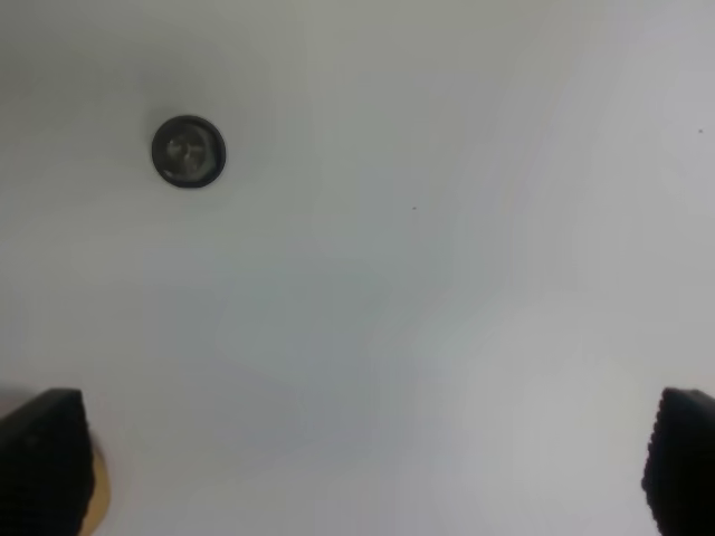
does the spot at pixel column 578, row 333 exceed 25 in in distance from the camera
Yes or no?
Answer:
No.
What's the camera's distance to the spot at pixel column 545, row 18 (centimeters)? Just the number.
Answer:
33.5
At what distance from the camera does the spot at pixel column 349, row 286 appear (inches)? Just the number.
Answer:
13.4
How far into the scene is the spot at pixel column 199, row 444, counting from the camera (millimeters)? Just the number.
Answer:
344
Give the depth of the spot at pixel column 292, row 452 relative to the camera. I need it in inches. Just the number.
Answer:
13.7
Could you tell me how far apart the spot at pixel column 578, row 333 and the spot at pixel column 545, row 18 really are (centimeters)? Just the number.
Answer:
15.9
